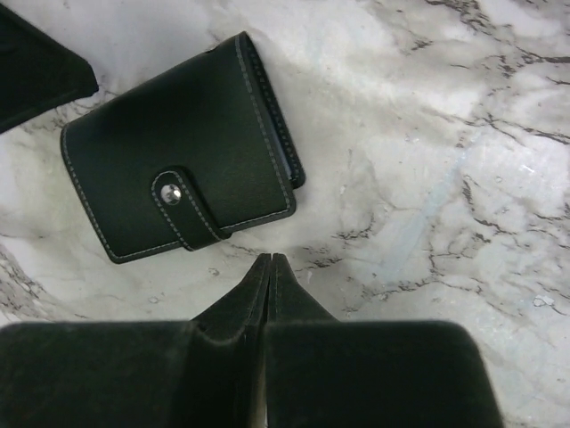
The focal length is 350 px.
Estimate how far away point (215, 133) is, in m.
0.149
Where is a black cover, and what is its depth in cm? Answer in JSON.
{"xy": [44, 76], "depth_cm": 13.5}
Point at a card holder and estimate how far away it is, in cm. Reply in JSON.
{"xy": [187, 160], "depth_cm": 15.5}
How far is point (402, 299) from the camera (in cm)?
16.5
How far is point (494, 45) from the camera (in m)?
0.135
